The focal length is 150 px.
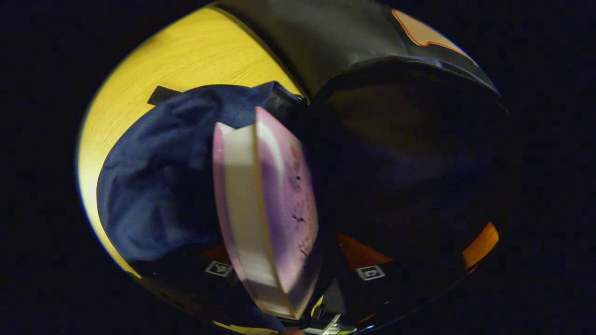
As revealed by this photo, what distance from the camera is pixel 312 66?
264 mm

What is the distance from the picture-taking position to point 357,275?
5.8cm

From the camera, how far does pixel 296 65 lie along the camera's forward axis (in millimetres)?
272

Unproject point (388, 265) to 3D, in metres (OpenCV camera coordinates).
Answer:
(0.053, 0.064, 0.058)

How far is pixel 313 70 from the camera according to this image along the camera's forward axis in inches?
10.69

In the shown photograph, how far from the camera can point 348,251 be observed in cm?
8.7

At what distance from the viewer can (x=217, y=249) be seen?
0.078 metres

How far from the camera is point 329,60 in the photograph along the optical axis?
24.0cm

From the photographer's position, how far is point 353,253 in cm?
8.2

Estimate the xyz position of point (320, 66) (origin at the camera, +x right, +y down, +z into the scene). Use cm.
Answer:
(5.0, -26.8, 25.9)

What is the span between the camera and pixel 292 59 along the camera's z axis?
260mm
